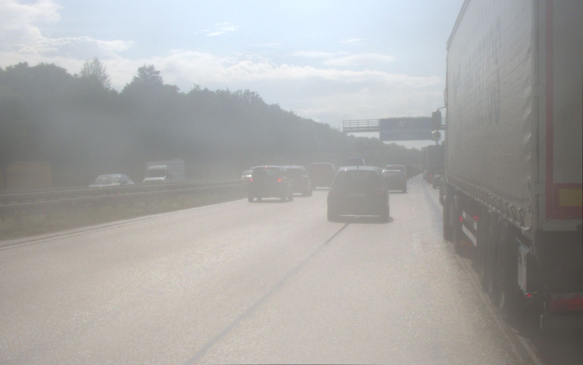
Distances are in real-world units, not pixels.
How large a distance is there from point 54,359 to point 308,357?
2023mm

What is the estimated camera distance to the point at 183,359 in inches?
324

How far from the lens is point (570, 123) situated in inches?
277

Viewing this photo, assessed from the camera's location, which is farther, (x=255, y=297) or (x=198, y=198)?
(x=198, y=198)

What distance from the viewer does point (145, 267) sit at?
15.8m

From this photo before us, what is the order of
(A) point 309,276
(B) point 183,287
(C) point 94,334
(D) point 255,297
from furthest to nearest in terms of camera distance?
(A) point 309,276 → (B) point 183,287 → (D) point 255,297 → (C) point 94,334

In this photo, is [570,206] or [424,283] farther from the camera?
[424,283]

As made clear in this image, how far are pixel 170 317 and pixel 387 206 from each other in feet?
63.8

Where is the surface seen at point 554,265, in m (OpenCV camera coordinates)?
(1.80, 0.58, 7.08)

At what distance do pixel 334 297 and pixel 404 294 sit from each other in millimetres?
915

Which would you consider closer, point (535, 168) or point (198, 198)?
point (535, 168)

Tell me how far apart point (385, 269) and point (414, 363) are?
770cm

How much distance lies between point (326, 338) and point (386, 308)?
7.18 feet

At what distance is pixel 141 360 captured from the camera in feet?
26.8

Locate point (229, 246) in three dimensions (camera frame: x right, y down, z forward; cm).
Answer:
(-115, 128, 1997)

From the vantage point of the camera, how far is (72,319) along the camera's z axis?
10.4 meters

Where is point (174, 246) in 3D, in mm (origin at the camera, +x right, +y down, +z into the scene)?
(-2214, 1288, 19945)

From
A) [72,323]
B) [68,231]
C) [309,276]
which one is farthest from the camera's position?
[68,231]

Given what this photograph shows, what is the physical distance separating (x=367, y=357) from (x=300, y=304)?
307 cm

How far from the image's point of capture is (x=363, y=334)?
9444 millimetres

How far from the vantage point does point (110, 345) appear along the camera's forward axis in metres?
8.80

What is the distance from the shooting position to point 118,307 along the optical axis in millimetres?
11429

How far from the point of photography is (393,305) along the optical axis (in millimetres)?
11580
